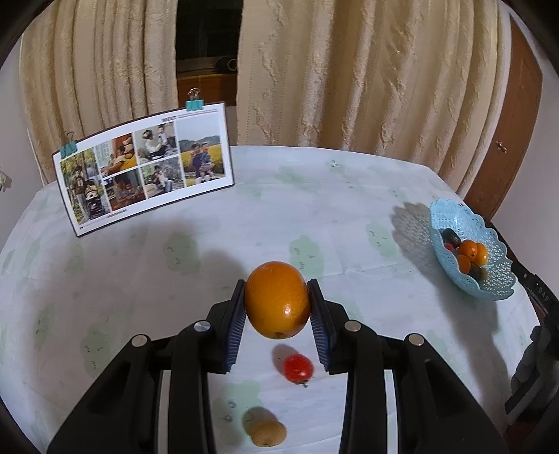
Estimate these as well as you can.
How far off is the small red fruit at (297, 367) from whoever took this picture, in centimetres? It's about 15.0 cm away.
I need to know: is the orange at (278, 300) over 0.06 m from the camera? Yep
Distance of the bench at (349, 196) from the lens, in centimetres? The depth is 36.5 cm.
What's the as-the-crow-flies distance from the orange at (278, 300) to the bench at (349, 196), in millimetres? Close to 313 mm.
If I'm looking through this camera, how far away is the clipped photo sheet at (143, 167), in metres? Depth: 0.266 m.
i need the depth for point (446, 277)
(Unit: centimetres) Maybe 24.8 cm.
